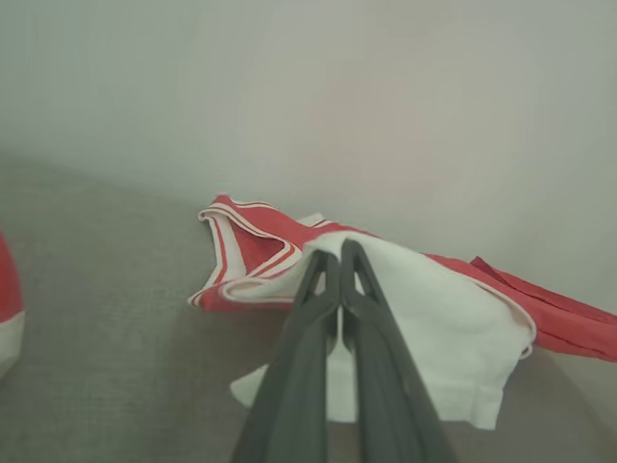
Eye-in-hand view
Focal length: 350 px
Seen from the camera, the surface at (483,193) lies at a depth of 0.58 m.
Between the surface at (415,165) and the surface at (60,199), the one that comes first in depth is the surface at (60,199).
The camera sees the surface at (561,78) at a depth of 0.49 m.
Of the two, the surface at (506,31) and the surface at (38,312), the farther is the surface at (506,31).
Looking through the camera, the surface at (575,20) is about 0.44 m away.
